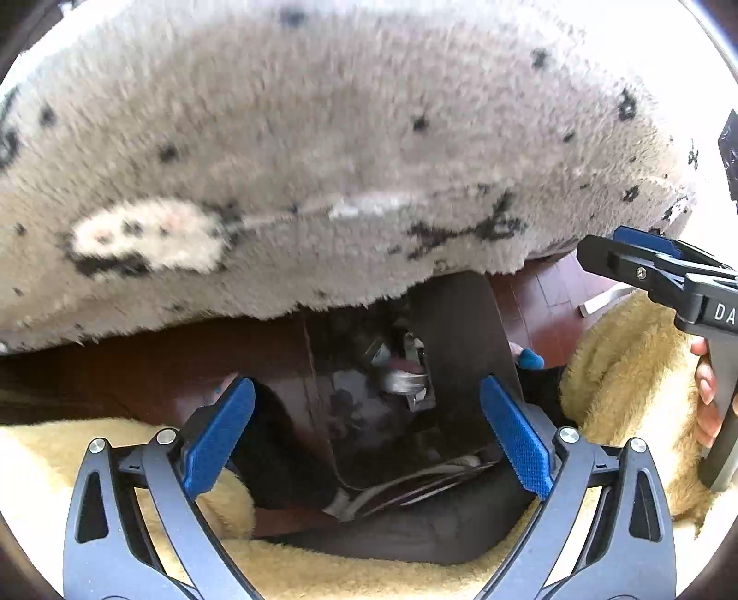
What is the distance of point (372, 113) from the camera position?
8.8 centimetres

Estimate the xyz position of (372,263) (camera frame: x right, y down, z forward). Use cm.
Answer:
(0.2, -2.1, 17.5)

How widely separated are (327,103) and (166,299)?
0.484ft

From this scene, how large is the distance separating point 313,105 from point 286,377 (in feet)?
1.41

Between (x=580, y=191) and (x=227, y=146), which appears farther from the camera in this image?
(x=580, y=191)

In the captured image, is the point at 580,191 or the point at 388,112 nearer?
the point at 388,112

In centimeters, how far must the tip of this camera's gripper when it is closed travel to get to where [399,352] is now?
29.7

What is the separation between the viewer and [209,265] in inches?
5.30

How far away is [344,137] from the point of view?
0.10m

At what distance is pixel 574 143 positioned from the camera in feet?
0.38

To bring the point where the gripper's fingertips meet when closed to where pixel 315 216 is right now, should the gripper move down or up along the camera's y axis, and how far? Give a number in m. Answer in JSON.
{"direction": "up", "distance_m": 0.073}

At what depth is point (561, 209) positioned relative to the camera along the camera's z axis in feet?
0.57

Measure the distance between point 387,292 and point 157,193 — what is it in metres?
0.16

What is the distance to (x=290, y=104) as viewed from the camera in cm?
7.7

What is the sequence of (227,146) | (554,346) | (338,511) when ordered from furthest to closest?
(554,346), (338,511), (227,146)

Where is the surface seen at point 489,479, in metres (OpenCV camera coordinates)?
(0.116, 0.177, 0.217)

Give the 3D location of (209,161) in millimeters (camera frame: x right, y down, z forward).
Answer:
(-59, -50, 85)

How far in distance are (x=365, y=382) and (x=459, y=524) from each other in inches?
9.77

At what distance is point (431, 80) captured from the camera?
7.9cm

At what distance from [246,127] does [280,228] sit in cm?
5.6

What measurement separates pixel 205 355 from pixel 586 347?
580 millimetres

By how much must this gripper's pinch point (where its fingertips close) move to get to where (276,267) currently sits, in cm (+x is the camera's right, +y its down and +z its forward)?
(-5.2, -5.2, 2.2)

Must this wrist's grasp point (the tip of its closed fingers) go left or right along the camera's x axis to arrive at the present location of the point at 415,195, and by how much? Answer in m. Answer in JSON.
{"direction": "right", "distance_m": 0.023}

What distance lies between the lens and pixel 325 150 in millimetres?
98

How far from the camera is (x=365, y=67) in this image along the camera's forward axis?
72mm

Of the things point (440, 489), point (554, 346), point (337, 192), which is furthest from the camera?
point (554, 346)

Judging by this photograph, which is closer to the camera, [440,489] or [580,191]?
[580,191]
